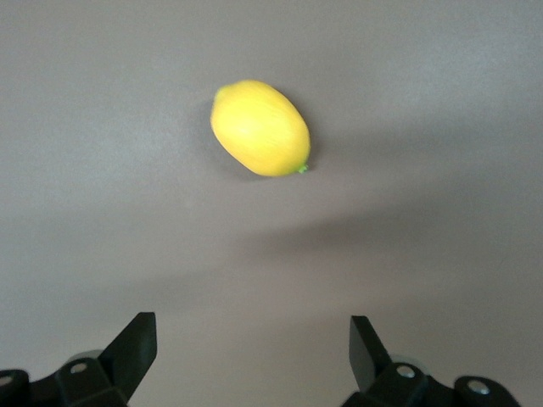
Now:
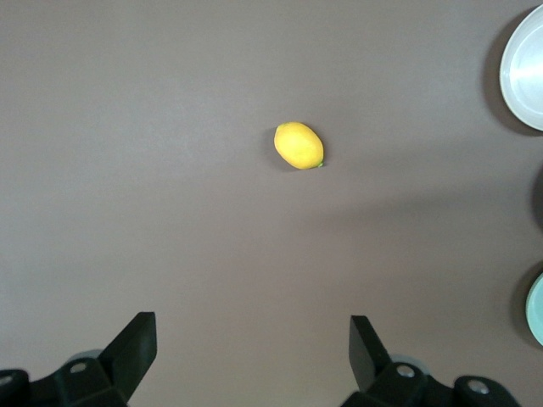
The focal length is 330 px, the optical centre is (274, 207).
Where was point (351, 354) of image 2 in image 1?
on the gripper
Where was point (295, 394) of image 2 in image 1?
out of view
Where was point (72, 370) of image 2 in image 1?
on the gripper
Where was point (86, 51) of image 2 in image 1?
out of view
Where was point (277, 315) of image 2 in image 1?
out of view
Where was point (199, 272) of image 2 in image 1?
hidden
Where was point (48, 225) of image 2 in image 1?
out of view
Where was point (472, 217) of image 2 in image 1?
out of view
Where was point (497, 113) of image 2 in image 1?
out of view
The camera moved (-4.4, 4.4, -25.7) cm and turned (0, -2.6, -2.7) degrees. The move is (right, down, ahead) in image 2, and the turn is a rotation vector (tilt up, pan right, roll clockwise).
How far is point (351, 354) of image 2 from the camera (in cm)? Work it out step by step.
Same point in image 1: it moves with the camera, so can't triangulate
Estimated depth ~ 14.2 cm
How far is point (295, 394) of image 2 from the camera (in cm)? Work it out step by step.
Same point in image 1: out of view, so can't triangulate
Estimated depth ~ 64.9 cm
